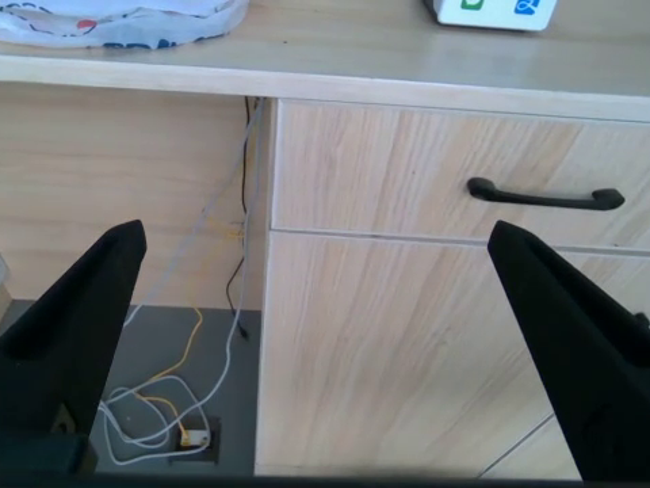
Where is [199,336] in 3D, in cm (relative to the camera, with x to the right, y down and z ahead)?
(-32.5, 24.1, 111.9)

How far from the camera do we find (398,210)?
389mm

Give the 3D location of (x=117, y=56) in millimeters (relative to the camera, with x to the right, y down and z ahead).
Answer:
(-149, -135, 309)

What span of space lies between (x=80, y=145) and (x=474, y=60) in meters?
0.73

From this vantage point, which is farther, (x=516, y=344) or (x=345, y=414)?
(x=345, y=414)

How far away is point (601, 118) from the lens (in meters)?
0.34

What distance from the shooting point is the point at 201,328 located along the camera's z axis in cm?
113.3

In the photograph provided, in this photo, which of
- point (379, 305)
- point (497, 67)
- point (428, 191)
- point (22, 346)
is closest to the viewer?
point (22, 346)

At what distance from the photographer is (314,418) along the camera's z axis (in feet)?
2.18

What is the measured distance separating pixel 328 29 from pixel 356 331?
31.5cm

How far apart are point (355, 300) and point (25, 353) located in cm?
40.7

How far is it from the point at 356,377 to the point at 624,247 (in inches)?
12.93

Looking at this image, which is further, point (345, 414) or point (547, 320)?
point (345, 414)

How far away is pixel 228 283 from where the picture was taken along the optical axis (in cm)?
110.6

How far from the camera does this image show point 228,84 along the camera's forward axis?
311 mm

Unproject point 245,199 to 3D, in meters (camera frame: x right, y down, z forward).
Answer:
(-0.165, -0.088, 0.907)

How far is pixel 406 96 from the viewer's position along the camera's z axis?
317mm

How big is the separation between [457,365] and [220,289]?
70.0 cm

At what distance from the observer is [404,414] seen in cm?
66.2

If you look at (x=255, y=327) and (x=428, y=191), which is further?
(x=255, y=327)

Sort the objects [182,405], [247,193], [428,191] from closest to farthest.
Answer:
[428,191] → [247,193] → [182,405]

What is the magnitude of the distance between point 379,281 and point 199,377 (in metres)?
0.76

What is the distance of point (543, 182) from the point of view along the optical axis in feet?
1.23
